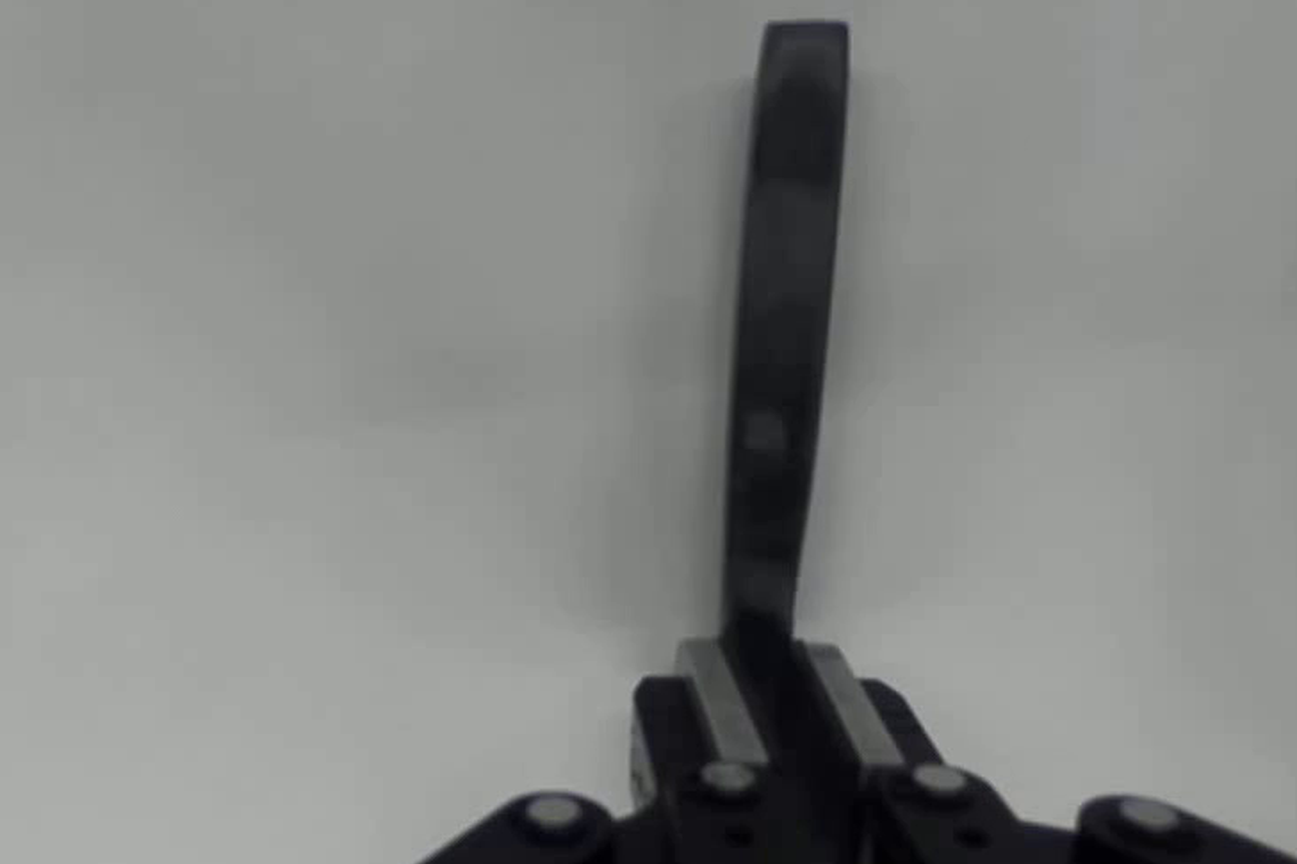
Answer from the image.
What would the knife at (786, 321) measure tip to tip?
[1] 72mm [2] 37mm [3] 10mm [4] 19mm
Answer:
1
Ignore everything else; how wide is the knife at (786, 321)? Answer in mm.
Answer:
11mm
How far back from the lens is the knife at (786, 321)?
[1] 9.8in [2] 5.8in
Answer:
2
